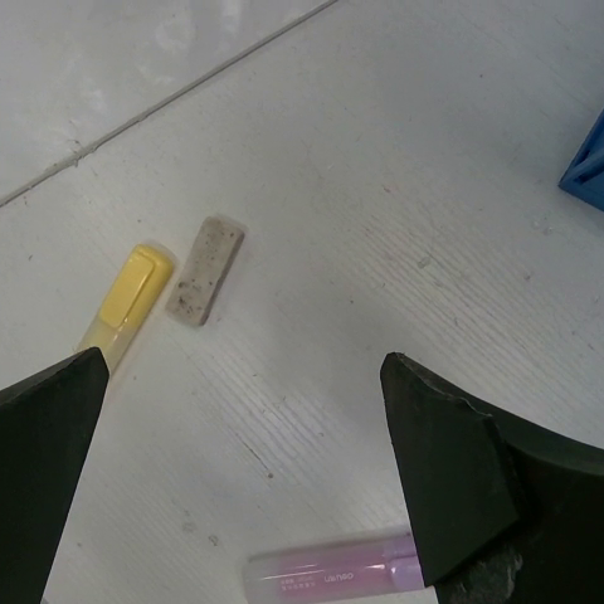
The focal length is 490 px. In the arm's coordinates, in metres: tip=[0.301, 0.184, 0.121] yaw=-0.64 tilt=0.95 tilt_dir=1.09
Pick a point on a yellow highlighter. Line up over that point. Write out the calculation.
Yellow highlighter: at (139, 286)
Spot straight below the gripper: (295, 351)
Error right in the picture ≈ -0.079 m
Error up in the picture ≈ 0.034 m
Picture right, in the arm's axes = (cos(yaw), sin(yaw)) = (cos(-0.64), sin(-0.64)) = (0.802, -0.597)
Picture up, in the arm's axes = (-sin(yaw), cos(yaw)) = (0.597, 0.802)
Move = error right × picture right + error up × picture up = -0.079 × (0.802, -0.597) + 0.034 × (0.597, 0.802) = (-0.043, 0.074) m
New position = tip + move = (0.301, 0.184) + (-0.043, 0.074) = (0.258, 0.258) m
Length of the move = √((-0.043)² + 0.074²) = 0.086 m
Lined up already (within 0.02 m)? 0.086 ≥ 0.02, so no
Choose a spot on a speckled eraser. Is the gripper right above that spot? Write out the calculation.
Speckled eraser: at (214, 251)
Spot straight below the gripper: (295, 351)
Error right in the picture ≈ -0.040 m
Error up in the picture ≈ 0.052 m
Picture right, in the arm's axes = (cos(yaw), sin(yaw)) = (cos(-0.64), sin(-0.64)) = (0.802, -0.597)
Picture up, in the arm's axes = (-sin(yaw), cos(yaw)) = (0.597, 0.802)
Move = error right × picture right + error up × picture up = -0.040 × (0.802, -0.597) + 0.052 × (0.597, 0.802) = (-0.001, 0.066) m
New position = tip + move = (0.301, 0.184) + (-0.001, 0.066) = (0.300, 0.250) m
Length of the move = √((-0.001)² + 0.066²) = 0.066 m
Lined up (within 0.02 m)? 0.066 ≥ 0.02, so no
